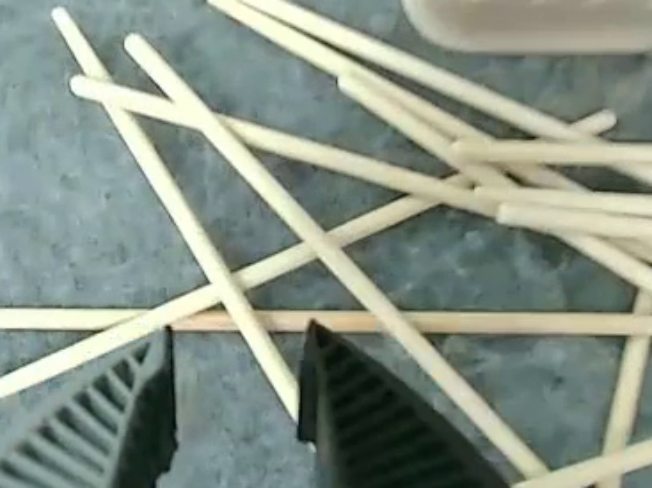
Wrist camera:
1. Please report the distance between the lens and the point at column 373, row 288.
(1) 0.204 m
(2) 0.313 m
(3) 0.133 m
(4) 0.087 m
1
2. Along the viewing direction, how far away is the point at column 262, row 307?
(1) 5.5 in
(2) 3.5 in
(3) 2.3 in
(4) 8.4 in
4
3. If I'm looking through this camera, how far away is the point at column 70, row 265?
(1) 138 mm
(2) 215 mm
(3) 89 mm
2
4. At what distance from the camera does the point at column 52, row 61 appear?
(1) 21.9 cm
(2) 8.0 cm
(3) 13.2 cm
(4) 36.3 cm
1
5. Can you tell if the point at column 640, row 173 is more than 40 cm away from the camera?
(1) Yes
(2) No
2
